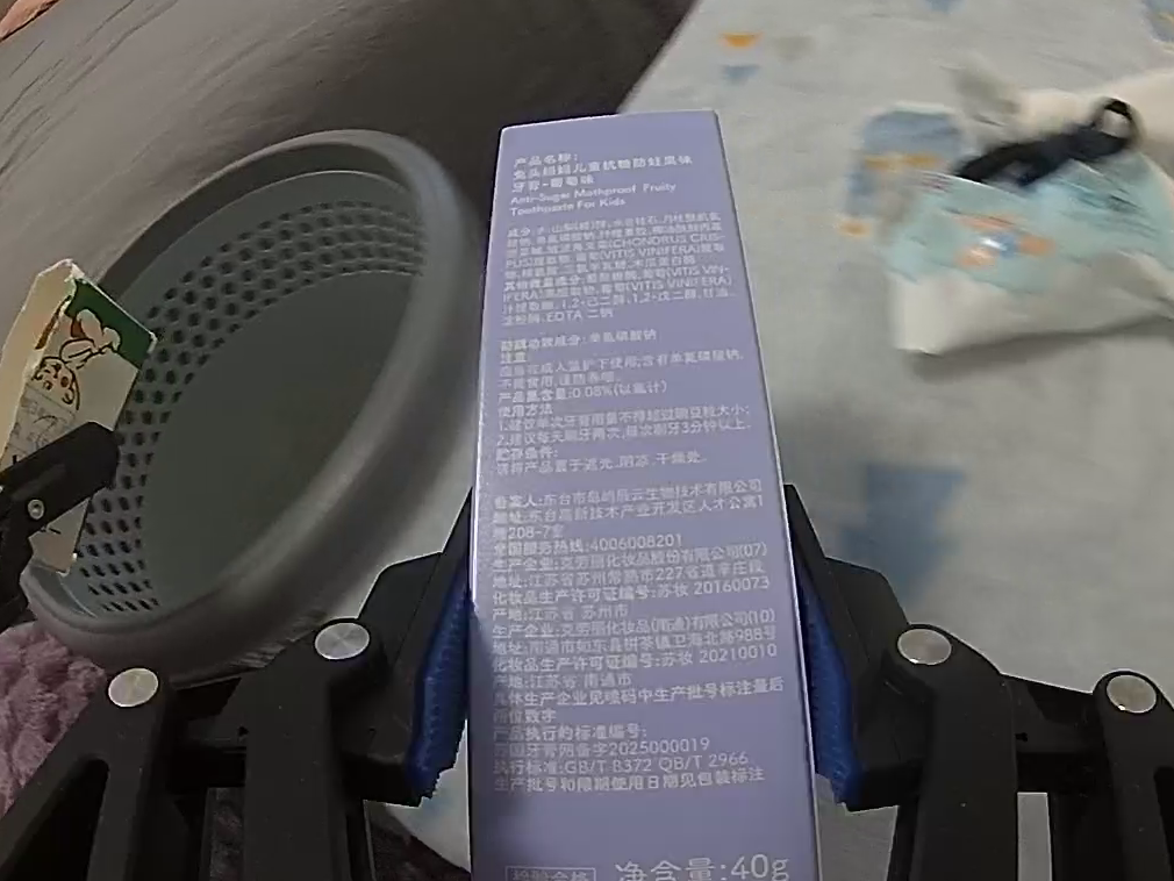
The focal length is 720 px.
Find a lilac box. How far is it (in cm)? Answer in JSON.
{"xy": [643, 792], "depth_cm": 7.3}
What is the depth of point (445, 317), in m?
0.229
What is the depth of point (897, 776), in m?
0.061
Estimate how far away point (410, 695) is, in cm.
7.0
